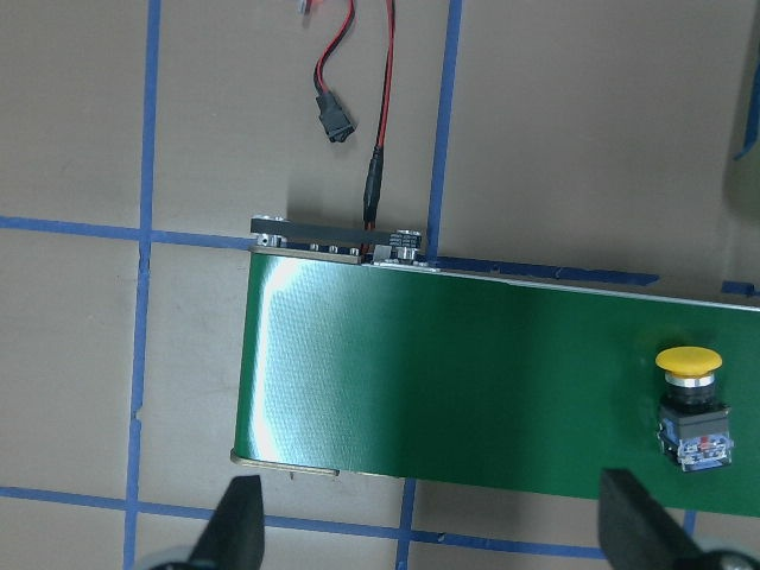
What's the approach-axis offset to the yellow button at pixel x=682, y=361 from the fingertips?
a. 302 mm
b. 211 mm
b. 211 mm
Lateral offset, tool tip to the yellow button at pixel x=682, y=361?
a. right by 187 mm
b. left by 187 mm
a. right by 187 mm
